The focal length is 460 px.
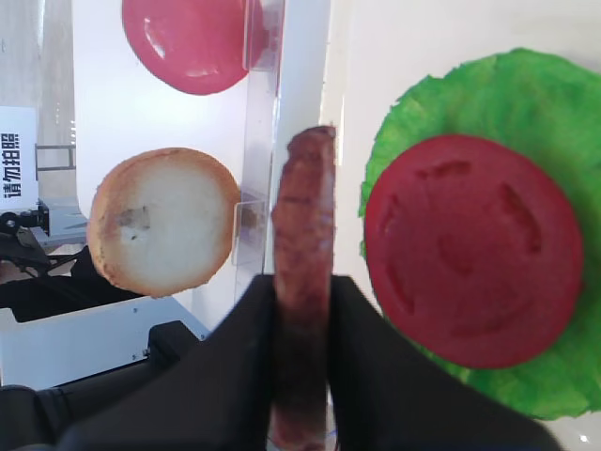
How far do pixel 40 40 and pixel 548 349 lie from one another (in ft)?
14.969

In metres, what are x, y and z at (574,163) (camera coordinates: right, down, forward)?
(0.081, -0.014, 0.139)

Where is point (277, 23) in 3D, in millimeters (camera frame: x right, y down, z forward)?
(-14, -99, 244)

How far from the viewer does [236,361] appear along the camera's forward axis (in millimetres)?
77

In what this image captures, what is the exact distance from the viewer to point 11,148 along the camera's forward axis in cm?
246.6

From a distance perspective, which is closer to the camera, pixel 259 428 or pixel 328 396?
pixel 259 428

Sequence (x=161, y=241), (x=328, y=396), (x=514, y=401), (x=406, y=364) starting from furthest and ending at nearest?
(x=161, y=241)
(x=514, y=401)
(x=328, y=396)
(x=406, y=364)

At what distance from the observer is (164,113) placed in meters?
0.412

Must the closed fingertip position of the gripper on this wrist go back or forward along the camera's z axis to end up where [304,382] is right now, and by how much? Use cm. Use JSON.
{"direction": "back", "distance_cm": 1.8}

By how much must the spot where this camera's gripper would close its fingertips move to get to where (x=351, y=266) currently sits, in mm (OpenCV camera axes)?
(26, 4, 122)

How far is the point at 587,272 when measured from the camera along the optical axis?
13.6 cm

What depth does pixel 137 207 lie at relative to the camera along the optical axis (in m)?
0.264

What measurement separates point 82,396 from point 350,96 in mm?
318

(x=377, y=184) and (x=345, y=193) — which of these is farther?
(x=345, y=193)

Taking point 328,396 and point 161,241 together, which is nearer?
point 328,396

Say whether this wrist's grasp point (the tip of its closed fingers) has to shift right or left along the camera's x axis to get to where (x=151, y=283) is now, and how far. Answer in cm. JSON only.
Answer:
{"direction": "left", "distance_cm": 9.2}

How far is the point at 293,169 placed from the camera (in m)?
0.108

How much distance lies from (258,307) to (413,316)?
95 millimetres

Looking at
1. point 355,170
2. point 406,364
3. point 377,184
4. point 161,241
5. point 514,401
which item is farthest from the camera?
point 161,241

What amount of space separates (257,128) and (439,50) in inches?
4.78

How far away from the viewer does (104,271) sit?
26.2 cm

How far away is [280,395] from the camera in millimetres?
106

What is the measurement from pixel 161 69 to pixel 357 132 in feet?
0.357

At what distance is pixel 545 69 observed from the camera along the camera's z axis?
5.66 inches

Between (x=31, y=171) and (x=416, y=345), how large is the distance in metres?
2.804

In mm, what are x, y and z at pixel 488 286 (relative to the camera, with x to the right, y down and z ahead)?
(61, 25, 151)

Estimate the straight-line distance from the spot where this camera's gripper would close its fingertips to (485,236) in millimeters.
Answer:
69
